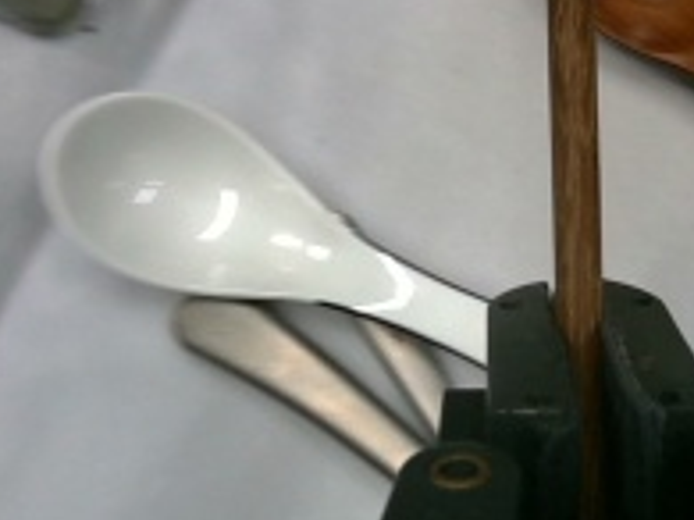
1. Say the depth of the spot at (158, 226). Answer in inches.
Approximately 7 inches.
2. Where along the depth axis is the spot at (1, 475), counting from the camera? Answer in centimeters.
Approximately 19 centimeters.
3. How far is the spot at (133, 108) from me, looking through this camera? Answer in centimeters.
Approximately 19 centimeters.
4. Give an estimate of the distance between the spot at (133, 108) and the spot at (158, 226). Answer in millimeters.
Approximately 27 millimeters.
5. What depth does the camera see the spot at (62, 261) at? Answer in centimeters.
Approximately 20 centimeters.
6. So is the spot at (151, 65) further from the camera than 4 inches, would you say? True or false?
True.
